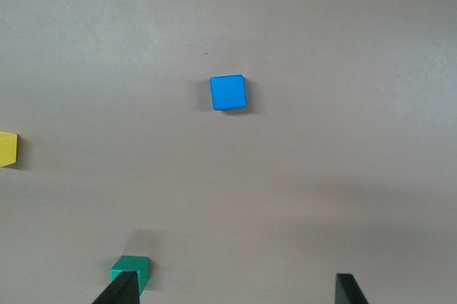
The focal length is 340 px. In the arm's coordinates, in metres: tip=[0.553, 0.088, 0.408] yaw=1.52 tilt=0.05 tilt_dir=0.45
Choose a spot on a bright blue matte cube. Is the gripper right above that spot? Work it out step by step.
Bright blue matte cube: at (228, 87)
Going straight down, the gripper lands at: (247, 156)
Error right in the picture ~ -0.026 m
Error up in the picture ~ 0.113 m
Picture right, in the arm's axes = (cos(yaw), sin(yaw)) = (cos(1.52), sin(1.52)) = (0.051, 0.999)
Picture up, in the arm's axes = (-sin(yaw), cos(yaw)) = (-0.999, 0.051)
Move = error right * picture right + error up * picture up = -0.026 * (0.051, 0.999) + 0.113 * (-0.999, 0.051) = (-0.114, -0.020) m
Goal = tip + move = (0.553, 0.088) + (-0.114, -0.020) = (0.439, 0.068) m
Distance to move = sqrt((-0.114)**2 + (-0.020)**2) = 0.116 m
Lined up (within 0.02 m)? 0.116 >= 0.02, so no
